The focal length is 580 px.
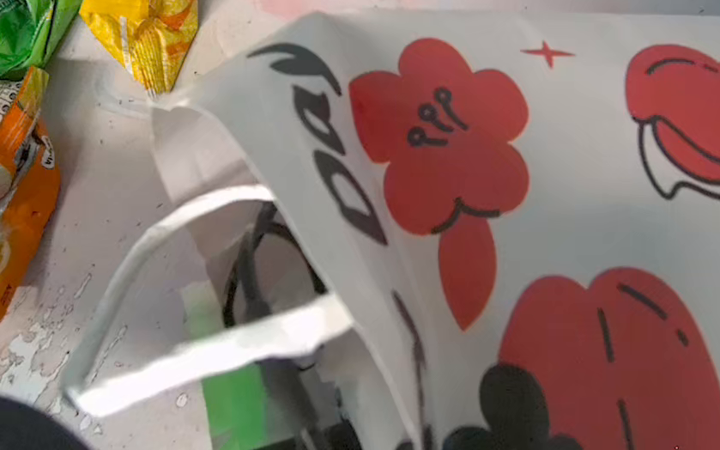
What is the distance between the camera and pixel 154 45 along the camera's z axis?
38.9cm

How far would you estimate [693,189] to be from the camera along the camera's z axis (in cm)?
12.7

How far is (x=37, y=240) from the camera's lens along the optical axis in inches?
16.04

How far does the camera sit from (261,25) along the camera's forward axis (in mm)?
397

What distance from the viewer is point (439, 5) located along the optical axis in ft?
1.155

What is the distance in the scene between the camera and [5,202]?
1.280 feet

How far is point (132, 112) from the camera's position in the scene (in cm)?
41.7

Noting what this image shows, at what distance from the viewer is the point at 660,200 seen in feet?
0.413

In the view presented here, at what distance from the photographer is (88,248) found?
1.320 feet
